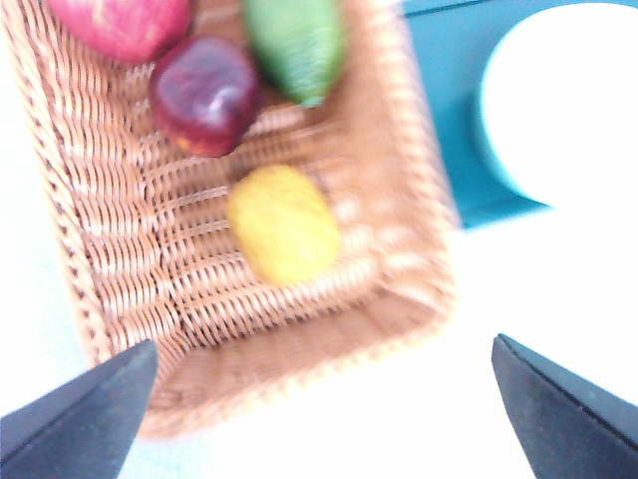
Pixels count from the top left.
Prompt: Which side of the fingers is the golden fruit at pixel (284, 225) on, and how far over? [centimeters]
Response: From here, 2.3 cm to the left.

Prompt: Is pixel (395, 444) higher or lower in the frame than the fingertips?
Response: Pixel (395, 444) is lower in the frame.

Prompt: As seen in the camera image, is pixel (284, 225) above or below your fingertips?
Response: Pixel (284, 225) appears above the fingertips in the camera image.

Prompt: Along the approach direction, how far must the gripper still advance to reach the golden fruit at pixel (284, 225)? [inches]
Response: The golden fruit at pixel (284, 225): 4.7 in.

